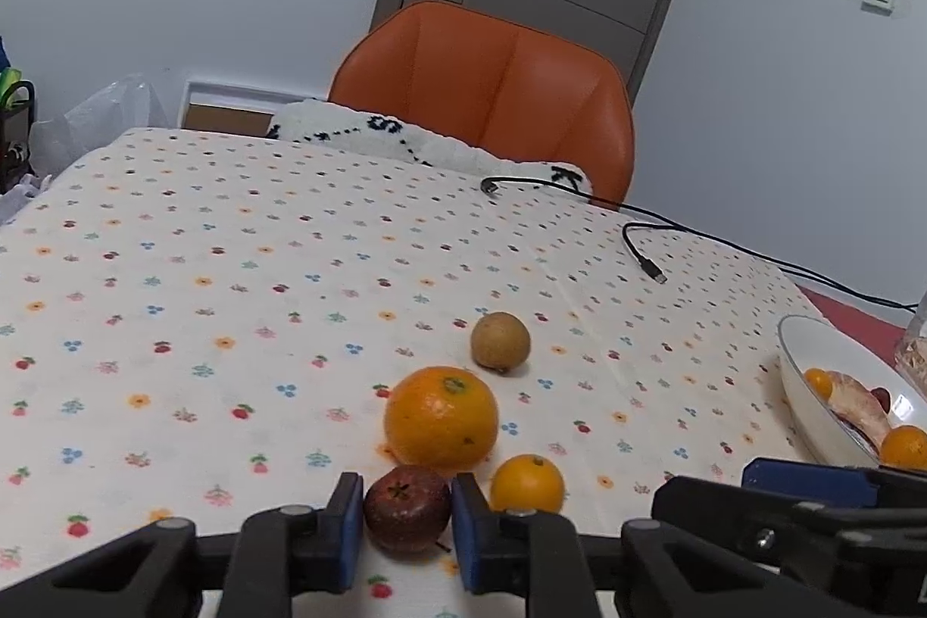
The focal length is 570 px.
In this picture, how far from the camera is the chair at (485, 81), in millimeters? 834 millimeters
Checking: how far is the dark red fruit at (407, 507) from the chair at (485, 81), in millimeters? 849 millimeters
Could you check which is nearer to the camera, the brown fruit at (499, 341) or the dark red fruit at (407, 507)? the dark red fruit
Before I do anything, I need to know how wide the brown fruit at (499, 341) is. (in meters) 0.028 meters
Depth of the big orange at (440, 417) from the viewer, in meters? 0.177 meters
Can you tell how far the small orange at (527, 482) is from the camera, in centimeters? 17.5 centimeters
